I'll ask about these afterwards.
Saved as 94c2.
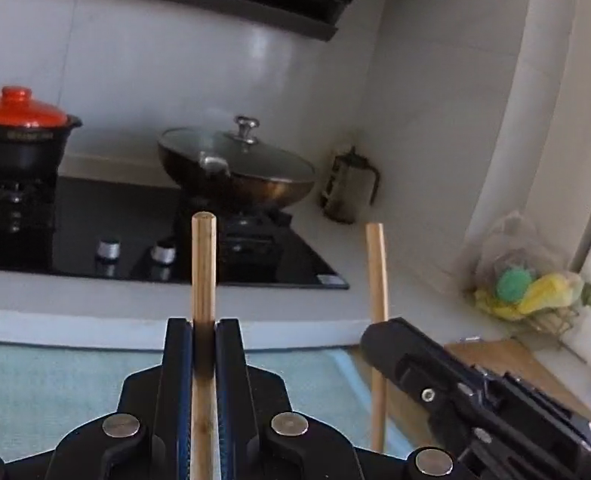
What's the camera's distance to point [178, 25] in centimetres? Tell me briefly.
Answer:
I'd estimate 94.8 cm.
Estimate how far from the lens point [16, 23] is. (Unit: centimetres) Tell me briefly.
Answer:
Estimated at 77.9 cm.
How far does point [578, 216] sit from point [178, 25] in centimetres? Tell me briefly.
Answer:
Estimated: 97.0 cm.
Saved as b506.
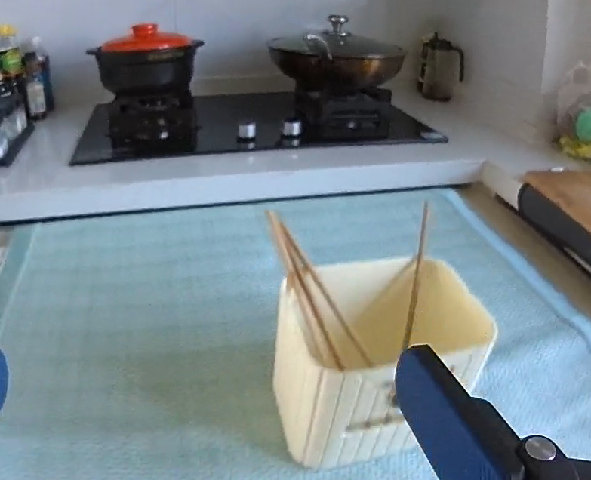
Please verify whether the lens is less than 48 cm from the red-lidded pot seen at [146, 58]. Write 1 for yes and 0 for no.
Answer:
0
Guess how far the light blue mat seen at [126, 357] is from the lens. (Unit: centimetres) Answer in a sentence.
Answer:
The camera is 45.7 cm from the light blue mat seen at [126, 357].
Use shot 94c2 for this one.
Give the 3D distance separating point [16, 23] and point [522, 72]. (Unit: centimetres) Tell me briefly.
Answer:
I get 105.5 cm.
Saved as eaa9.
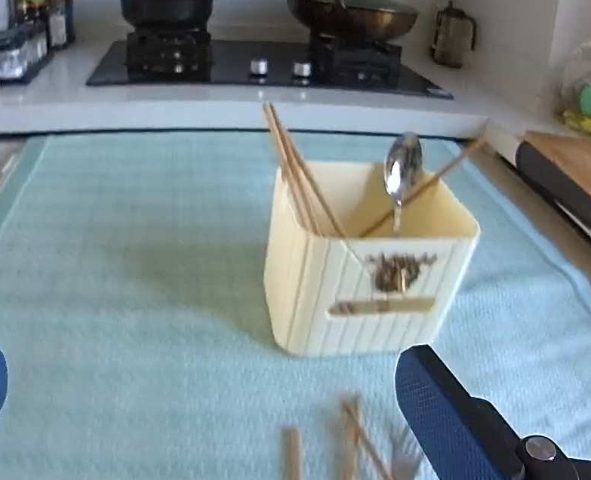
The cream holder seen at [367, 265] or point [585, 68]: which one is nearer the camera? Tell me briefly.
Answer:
The cream holder seen at [367, 265].
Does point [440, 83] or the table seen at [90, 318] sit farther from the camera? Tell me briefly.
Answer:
The farther one is point [440, 83].
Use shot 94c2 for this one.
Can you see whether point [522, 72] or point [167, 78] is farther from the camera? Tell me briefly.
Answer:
Point [167, 78] is the farther one.
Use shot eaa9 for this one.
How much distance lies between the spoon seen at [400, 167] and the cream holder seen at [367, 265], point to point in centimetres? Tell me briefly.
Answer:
Straight line: 13.1 cm.
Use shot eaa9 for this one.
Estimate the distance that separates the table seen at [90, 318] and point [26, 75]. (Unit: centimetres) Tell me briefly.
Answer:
About 63.6 cm.
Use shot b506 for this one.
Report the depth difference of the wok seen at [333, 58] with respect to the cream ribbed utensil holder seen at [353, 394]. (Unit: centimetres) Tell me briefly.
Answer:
About 54.1 cm further away.
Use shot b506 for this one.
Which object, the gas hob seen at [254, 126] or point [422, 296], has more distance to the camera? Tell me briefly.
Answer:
The gas hob seen at [254, 126].
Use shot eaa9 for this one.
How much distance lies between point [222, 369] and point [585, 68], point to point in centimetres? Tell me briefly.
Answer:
They're about 102.5 cm apart.
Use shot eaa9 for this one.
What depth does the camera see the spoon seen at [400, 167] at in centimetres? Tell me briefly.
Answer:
I'd say 43.1 cm.
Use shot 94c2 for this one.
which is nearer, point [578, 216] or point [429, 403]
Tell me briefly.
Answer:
Point [429, 403], I think.
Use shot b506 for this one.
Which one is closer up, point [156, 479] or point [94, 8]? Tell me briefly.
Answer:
The closer one is point [156, 479].
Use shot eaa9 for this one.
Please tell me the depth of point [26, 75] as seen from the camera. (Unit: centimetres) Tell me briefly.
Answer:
Depth: 75.9 cm.
